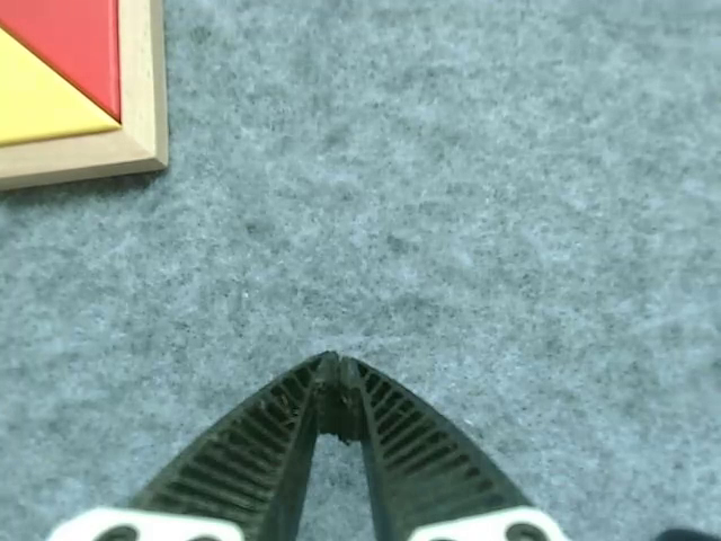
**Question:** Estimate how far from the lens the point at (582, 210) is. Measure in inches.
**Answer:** 5.5 in

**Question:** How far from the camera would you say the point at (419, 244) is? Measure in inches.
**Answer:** 5.5 in

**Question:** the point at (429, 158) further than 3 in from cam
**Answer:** Yes

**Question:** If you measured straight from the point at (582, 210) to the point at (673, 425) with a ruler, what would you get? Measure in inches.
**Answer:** 2.4 in

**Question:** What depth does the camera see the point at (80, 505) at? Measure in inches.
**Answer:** 5.3 in

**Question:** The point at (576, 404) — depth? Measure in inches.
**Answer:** 5.2 in

